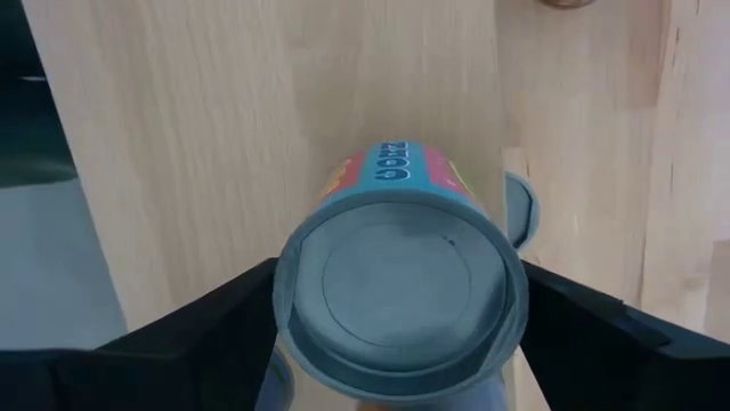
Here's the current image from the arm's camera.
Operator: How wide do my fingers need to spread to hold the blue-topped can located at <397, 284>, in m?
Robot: That'd be about 0.059m.
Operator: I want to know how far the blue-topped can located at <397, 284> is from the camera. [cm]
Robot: Close to 9.3cm.
